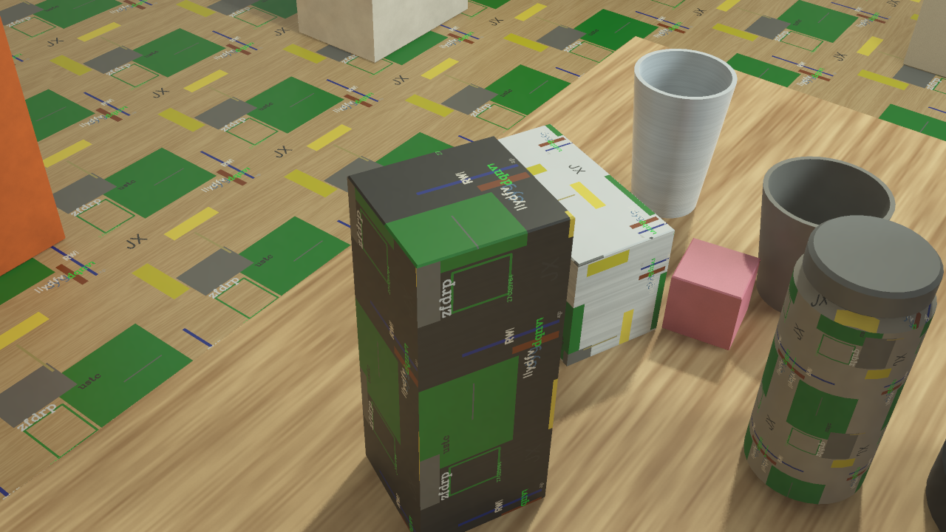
Nearer to camera: the cup located at x=676, y=125, or the jar located at x=841, y=356? Answer: That's the jar.
If I'm looking through this camera, how far away is the point at x=752, y=196 in inches? Answer: It's 29.1 inches away.
How far off is the box located at x=459, y=330 from whoever took this picture in inches? Answer: 16.5 inches.
Could you figure out which of the point at x=831, y=343 and the point at x=924, y=507 is farther away? Answer: That would be the point at x=924, y=507.
The cube located at x=710, y=293 is how far from the camera in inches? Answer: About 23.5 inches from the camera.
What distance separates the point at x=332, y=19 from the camera in inches? Answer: Estimated at 92.1 inches.
I'd like to know the distance between the cup located at x=676, y=125 and the cube located at x=710, y=293. Use inches. Answer: Approximately 4.9 inches.
